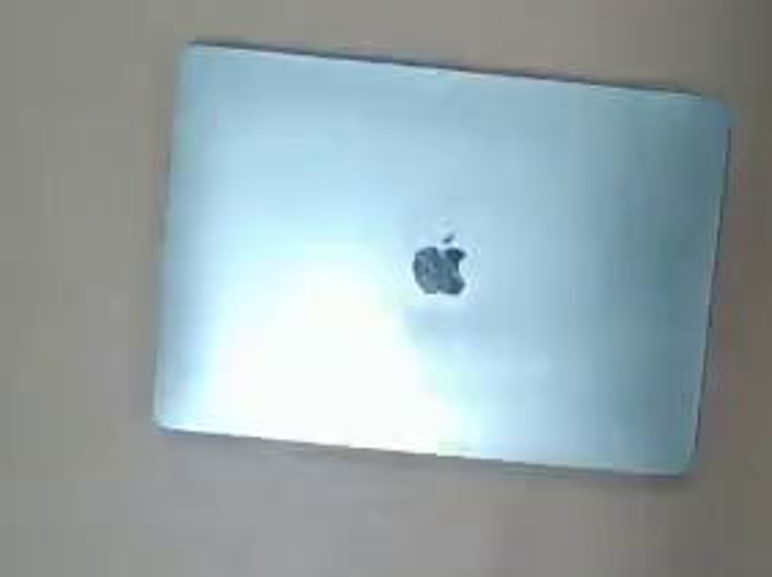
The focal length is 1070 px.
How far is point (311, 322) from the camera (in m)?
0.598
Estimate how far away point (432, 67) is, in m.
0.590
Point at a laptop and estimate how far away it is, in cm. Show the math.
Position in the image: (435, 262)
Edges: (166, 235), (710, 284)
Size in pixels = √((710 - 166)² + (284 - 235)²) = 546 px
Real size ≈ 30.5 cm
Depth = focal length × real size / size in pixels = 1070 × 30.5 / 546 = 59.8 cm
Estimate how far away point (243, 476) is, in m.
0.606
